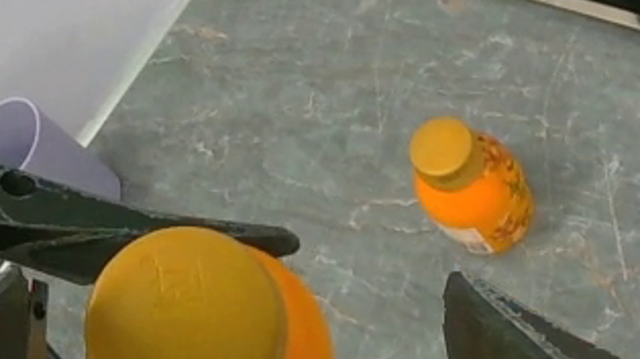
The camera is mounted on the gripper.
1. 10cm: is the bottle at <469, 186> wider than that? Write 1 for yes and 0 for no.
0
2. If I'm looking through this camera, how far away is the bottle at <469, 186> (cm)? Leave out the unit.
47.8
